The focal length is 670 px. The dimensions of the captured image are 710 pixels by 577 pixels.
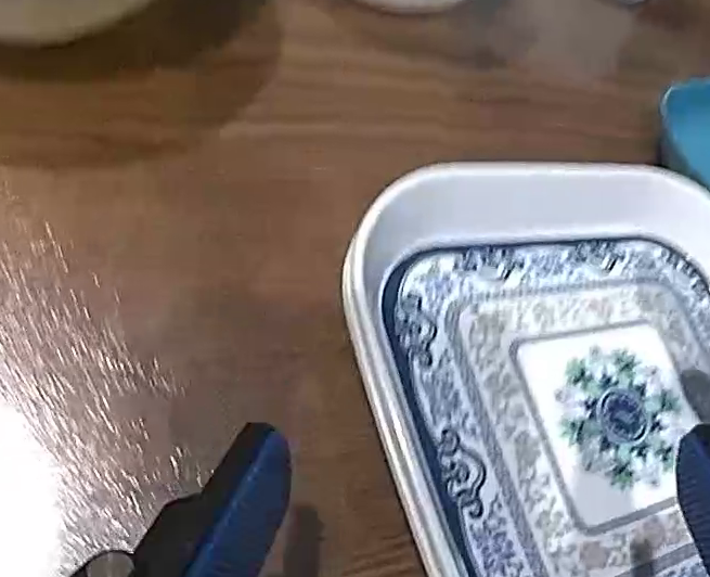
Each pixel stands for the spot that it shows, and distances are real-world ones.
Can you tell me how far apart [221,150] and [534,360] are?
0.110 metres

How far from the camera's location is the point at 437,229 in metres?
0.181

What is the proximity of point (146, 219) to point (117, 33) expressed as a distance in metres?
0.082

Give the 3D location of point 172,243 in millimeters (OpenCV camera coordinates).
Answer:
(-50, -12, 176)

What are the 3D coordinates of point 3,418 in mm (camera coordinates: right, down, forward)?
(-84, 30, 139)

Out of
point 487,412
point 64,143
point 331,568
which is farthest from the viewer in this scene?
point 64,143

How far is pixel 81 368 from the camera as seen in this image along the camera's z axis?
0.151 m

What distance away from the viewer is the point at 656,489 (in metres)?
0.158

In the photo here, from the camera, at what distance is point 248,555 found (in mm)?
97

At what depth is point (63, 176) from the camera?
17.7 cm

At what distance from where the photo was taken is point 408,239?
0.178m

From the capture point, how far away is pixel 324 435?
6.24 inches

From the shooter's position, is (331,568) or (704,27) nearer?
(331,568)

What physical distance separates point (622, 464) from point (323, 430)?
0.257 feet

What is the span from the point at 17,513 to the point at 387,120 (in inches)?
6.52

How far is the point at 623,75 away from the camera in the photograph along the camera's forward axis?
0.282 meters

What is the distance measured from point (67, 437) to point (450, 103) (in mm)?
172

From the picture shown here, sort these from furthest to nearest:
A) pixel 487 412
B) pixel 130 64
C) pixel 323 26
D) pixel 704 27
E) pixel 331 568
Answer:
pixel 704 27, pixel 323 26, pixel 130 64, pixel 487 412, pixel 331 568

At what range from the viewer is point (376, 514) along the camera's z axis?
15.0cm

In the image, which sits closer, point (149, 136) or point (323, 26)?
point (149, 136)

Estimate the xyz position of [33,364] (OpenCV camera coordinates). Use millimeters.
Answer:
(-79, 19, 148)

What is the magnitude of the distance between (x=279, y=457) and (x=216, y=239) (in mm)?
83

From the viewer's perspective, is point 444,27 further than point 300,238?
Yes
